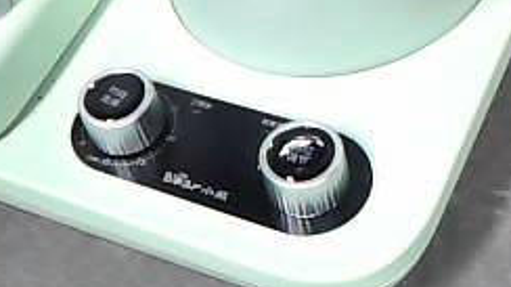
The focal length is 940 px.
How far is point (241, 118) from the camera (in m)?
0.395
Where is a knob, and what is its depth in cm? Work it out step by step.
Pixel: (302, 158)
Opposite edges: (290, 122), (320, 213)
Size in the image = sqrt((320 - 290)^2 + (213 - 122)^2) = 96 px
True size ≈ 3.9 cm
Depth = focal length * true size / size in the image = 940 * 3.9 / 96 = 38.2 cm
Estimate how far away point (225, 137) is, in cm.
39.1
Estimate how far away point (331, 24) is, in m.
0.375
